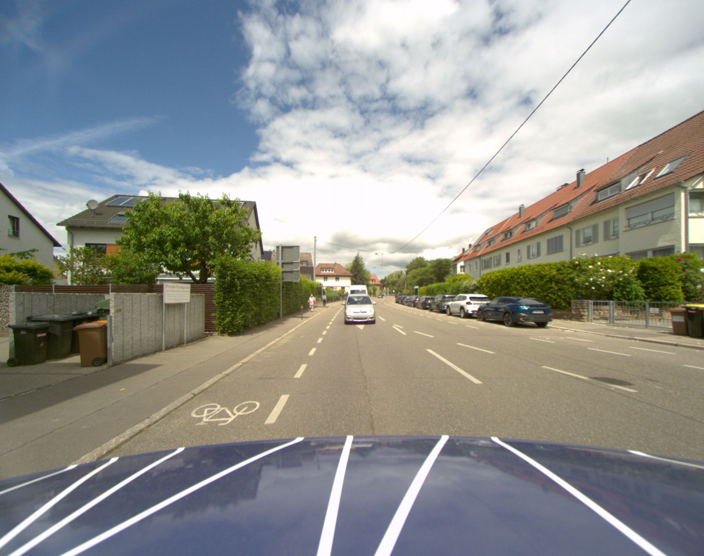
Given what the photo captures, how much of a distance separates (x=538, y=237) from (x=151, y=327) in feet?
113

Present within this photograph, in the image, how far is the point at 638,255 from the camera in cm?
1793

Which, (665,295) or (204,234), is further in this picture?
(665,295)

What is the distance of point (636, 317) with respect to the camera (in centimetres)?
1376

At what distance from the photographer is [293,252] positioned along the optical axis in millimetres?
17870

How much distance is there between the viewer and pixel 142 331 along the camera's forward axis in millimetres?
7088

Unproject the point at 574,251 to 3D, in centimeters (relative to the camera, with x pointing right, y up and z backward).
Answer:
(1948, 220, -2498)

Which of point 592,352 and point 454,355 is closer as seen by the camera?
point 454,355

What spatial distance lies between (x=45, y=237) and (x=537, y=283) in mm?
39987

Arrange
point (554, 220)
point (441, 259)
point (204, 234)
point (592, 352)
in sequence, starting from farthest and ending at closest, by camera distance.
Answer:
1. point (441, 259)
2. point (554, 220)
3. point (204, 234)
4. point (592, 352)

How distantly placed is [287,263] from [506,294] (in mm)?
15555

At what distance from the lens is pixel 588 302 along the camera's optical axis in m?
14.5

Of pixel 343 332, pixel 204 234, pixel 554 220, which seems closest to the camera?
pixel 204 234

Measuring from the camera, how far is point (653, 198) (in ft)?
55.2

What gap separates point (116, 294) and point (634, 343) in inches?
743

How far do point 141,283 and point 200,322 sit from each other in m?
10.1

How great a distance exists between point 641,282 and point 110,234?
34.0 meters

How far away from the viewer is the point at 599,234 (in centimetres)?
2243

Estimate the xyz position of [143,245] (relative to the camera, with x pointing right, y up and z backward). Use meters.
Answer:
(-7.69, 1.16, -10.43)

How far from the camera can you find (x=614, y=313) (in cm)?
1262

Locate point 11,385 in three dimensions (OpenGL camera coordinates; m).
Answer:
(-6.45, -2.04, -5.17)

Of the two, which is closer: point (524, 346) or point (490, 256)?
point (524, 346)

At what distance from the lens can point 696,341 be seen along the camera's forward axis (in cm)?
908
